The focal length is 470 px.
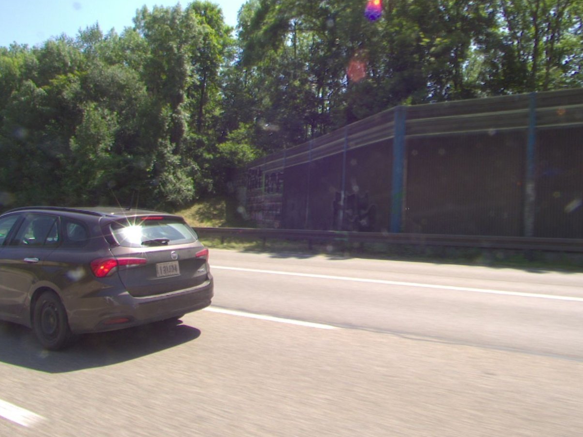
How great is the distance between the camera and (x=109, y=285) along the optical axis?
464cm

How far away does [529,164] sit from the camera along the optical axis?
44.6ft

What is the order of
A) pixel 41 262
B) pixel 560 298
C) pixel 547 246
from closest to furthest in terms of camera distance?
pixel 41 262, pixel 560 298, pixel 547 246

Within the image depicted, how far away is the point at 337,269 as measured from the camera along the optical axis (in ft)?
38.5

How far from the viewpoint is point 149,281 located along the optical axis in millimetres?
4803

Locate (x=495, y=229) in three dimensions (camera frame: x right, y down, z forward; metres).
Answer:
(6.18, 0.32, 14.07)

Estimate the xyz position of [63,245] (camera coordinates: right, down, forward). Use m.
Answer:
(-2.45, 0.28, 5.26)

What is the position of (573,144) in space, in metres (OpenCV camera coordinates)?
(7.91, -2.00, 12.87)

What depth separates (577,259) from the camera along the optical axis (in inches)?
506

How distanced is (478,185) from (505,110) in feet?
7.63

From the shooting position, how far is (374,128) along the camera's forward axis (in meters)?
17.6

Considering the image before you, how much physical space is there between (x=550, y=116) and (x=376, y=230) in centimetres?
654

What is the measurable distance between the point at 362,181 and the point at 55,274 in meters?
14.1

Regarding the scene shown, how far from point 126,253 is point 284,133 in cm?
2020

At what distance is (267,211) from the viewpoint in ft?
98.9

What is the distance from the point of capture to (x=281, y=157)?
2787 centimetres

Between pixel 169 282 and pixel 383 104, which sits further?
pixel 383 104

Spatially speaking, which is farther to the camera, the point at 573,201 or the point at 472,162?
the point at 472,162

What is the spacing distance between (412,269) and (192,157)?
34.6 meters

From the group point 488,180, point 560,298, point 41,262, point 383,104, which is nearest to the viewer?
point 41,262

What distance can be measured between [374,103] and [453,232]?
6.87 m

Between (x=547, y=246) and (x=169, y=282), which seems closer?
(x=169, y=282)

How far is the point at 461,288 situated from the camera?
9.03 metres
